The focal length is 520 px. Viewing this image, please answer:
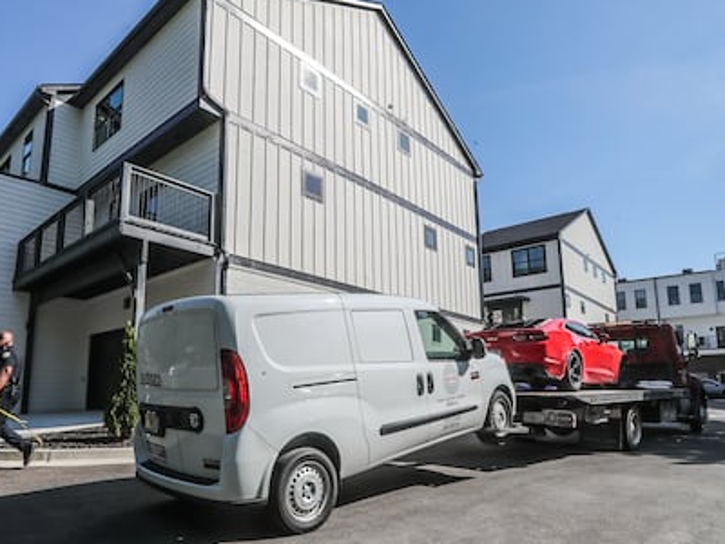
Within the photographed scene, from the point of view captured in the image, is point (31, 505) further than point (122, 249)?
No

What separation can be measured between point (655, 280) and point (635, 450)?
43.3m

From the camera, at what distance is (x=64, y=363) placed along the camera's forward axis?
552 inches

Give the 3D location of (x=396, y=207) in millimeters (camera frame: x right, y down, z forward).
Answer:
(1006, -2031, 16729)

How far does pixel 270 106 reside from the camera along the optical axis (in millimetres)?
12902

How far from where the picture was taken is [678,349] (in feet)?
39.2

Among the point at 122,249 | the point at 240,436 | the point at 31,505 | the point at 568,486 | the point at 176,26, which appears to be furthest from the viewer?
the point at 176,26

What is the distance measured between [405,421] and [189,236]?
22.9ft

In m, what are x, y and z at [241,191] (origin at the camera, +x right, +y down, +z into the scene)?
(-2.75, -1.83, 11.65)

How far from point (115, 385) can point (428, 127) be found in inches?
592

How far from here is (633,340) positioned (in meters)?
11.9

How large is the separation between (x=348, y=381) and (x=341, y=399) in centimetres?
18

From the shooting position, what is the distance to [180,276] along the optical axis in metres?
12.0

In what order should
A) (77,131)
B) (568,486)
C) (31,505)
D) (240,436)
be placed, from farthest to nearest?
1. (77,131)
2. (568,486)
3. (31,505)
4. (240,436)

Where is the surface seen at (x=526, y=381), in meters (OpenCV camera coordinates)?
(2.47, 1.67, 8.32)

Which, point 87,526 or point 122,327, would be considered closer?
point 87,526

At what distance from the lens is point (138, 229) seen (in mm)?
9357

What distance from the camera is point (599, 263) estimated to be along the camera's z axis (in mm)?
36973

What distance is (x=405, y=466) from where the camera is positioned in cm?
679

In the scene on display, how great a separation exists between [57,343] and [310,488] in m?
12.9

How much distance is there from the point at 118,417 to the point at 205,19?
877 centimetres

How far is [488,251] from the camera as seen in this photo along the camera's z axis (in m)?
33.2
